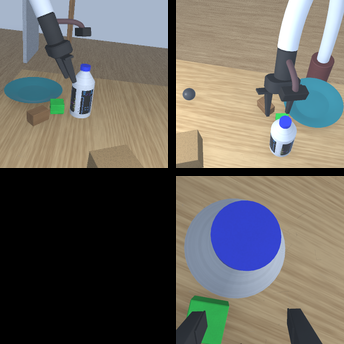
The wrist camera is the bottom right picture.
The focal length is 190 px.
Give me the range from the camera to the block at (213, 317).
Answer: 19.9 cm.
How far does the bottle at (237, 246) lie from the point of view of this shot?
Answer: About 7.9 cm.
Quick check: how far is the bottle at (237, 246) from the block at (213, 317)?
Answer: Just about 14.2 cm.
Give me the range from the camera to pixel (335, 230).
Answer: Maybe 26.9 cm.
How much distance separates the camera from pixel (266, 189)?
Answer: About 25.1 cm.
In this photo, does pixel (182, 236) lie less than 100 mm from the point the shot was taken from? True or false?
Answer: false
